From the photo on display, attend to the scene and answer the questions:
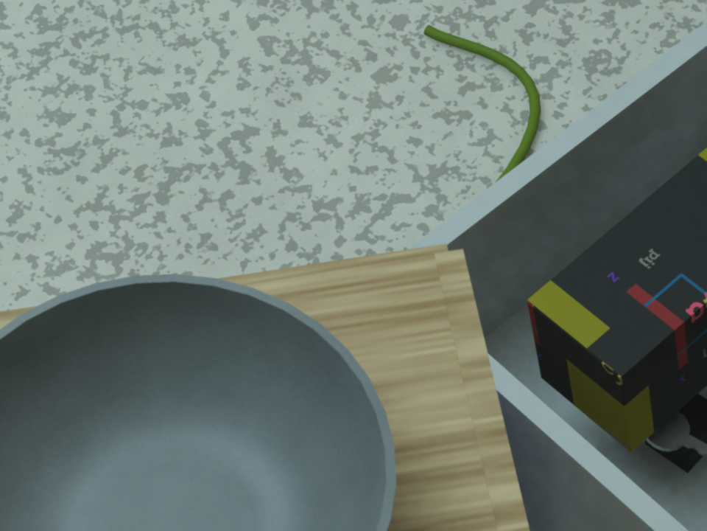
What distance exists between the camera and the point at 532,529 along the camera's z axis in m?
1.329

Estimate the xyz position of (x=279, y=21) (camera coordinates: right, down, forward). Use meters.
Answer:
(-0.045, -0.148, 1.554)

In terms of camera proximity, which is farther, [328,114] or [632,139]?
[328,114]

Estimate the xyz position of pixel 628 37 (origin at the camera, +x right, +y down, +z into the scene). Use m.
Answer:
(0.165, -0.137, 1.541)

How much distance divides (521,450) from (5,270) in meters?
0.343

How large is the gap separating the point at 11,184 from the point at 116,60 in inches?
4.24

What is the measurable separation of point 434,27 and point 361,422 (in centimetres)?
77.5

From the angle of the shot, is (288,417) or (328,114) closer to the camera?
(288,417)

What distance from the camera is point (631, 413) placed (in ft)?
4.208

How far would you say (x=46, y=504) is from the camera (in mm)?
807

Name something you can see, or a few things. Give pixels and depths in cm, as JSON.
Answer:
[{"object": "key", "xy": [676, 436], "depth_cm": 134.0}]

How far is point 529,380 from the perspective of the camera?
4.591 ft

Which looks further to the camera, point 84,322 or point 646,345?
point 646,345

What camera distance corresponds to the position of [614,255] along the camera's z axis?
129.3cm

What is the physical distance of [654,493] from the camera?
1357mm

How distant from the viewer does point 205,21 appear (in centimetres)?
155.6

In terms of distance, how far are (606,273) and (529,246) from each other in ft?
0.332

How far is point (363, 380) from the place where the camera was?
79.0 cm
